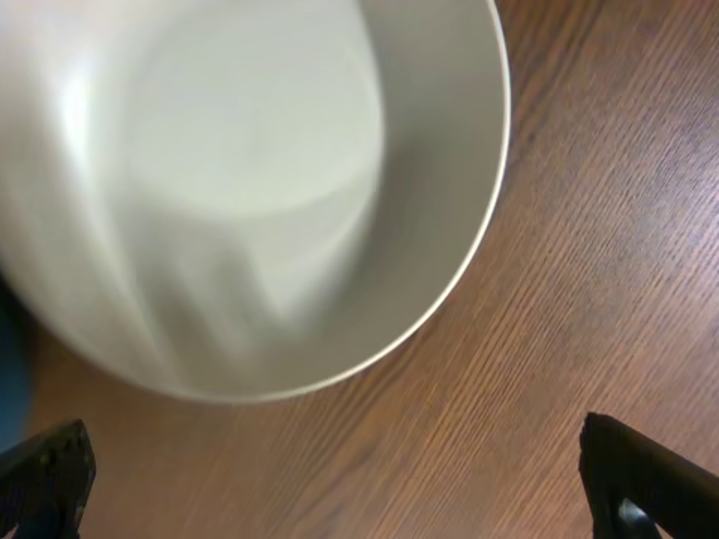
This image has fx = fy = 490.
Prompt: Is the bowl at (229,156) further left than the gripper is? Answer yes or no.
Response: yes

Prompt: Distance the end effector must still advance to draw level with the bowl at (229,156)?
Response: 6.0 inches

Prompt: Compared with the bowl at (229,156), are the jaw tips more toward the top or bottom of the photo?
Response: bottom

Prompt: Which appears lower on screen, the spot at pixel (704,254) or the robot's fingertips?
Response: the robot's fingertips

